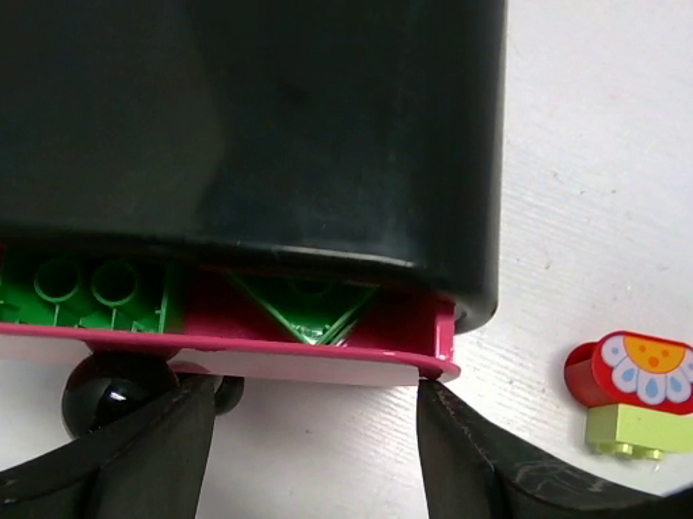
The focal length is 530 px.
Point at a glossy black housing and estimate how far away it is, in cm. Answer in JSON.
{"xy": [206, 122], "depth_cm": 12.5}
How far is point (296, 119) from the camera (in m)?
0.126
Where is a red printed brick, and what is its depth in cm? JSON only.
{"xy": [640, 369], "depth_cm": 27.1}
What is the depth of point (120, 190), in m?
0.121
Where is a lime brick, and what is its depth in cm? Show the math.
Location: (640, 431)
Opposite edges: (642, 459), (650, 409)
Apparent size = sqrt((650 - 642)^2 + (459 - 409)^2) = 51 px
True size ≈ 2.7 cm
Depth = focal length * true size / apparent size = 530 * 2.7 / 51 = 28.1 cm
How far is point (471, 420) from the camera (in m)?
0.108
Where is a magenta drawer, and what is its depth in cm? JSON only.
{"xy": [315, 363], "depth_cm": 13.6}
